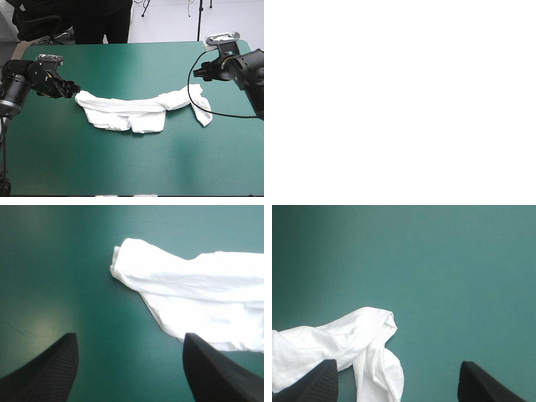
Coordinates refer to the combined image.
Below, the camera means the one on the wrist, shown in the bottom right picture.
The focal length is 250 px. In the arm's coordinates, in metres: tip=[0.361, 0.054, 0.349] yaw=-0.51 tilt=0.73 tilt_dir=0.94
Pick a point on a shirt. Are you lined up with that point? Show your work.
Shirt: at (311, 345)
Spot straight below the gripper: (375, 397)
Error right in the image ≈ -0.092 m
Error up in the image ≈ 0.063 m
Image right, in the arm's axes = (cos(yaw), sin(yaw)) = (cos(-0.51), sin(-0.51)) = (0.873, -0.488)
Image up, in the arm's axes = (-sin(yaw), cos(yaw)) = (0.488, 0.873)
Move = error right × image right + error up × image up = -0.092 × (0.873, -0.488) + 0.063 × (0.488, 0.873) = (-0.050, 0.100) m
Target = tip + move = (0.361, 0.054) + (-0.050, 0.100) = (0.311, 0.154) m
Distance to move = √((-0.050)² + 0.100²) = 0.112 m
Lined up (within 0.02 m)? 0.112 ≥ 0.02, so no
